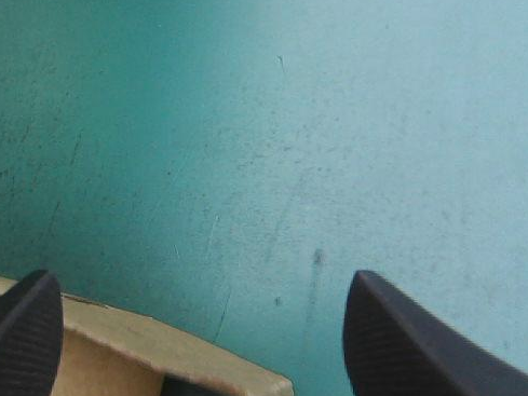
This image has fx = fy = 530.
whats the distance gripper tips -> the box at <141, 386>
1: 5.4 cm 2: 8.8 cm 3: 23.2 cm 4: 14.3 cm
3

